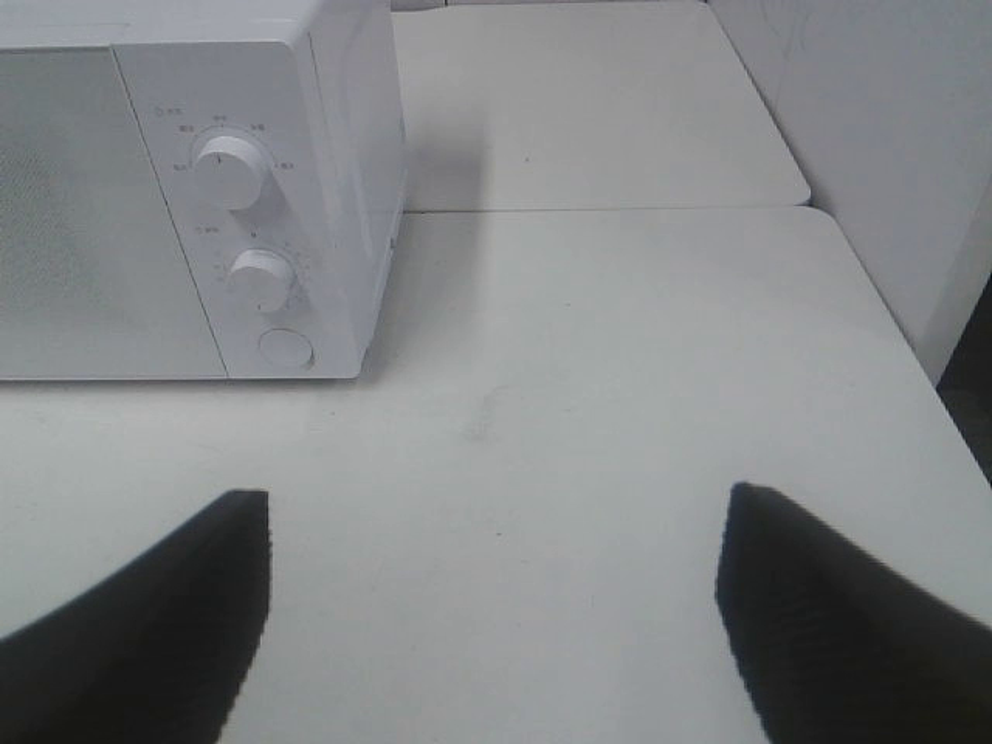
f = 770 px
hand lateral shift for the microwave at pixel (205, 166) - Left by 15 cm.
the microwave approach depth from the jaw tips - 33 cm.
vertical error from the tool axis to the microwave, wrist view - Up by 1 cm.
